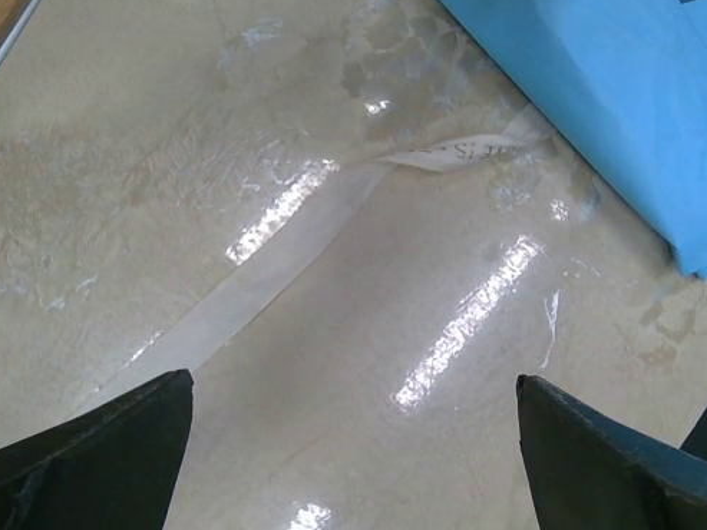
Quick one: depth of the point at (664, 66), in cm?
29.0 cm or so.
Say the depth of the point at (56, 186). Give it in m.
Roughly 0.288 m.
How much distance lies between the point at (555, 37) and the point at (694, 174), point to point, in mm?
roughly 108 mm
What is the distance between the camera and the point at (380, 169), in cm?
It's 31.3 cm away.
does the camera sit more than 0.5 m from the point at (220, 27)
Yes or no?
No
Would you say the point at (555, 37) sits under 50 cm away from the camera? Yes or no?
Yes
